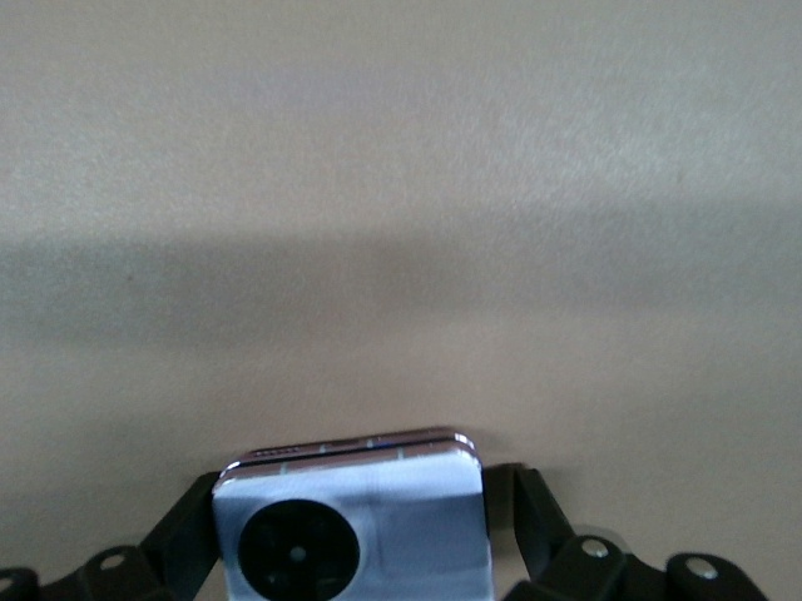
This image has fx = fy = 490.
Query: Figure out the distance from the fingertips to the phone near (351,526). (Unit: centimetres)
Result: 3.8
